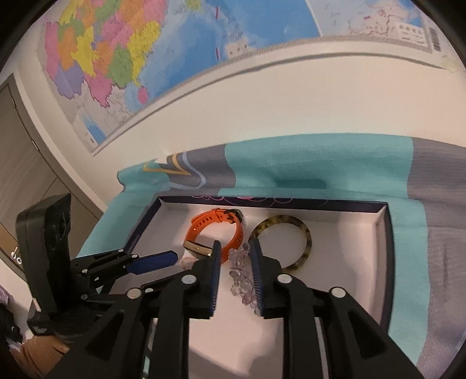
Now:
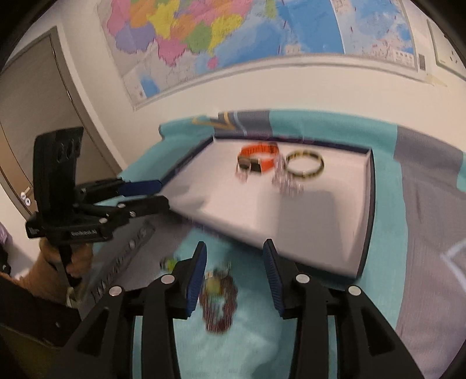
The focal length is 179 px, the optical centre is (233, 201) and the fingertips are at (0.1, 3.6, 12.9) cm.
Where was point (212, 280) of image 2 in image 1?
out of view
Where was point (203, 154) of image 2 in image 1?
[152, 226]
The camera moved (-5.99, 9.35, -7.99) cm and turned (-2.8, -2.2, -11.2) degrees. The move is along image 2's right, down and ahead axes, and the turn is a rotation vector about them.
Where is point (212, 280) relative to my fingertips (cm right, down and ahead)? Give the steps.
Match in image 1: out of view, so can't triangulate
Estimated depth ≈ 16.1 cm
Right of the camera ≈ -2.1 cm
Down from the camera ≈ 7.6 cm
Offset = (right, down, depth) - fingertips = (-2.1, 7.6, 16.1) - (0.1, 3.6, 12.9) = (-2.2, 4.0, 3.2) cm
Between the fingers? no
